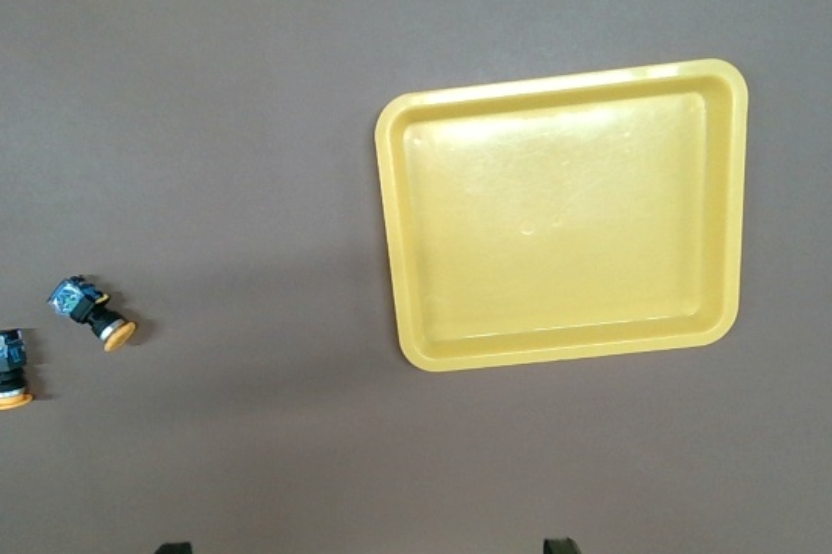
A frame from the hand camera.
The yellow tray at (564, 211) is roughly 330 millimetres across.
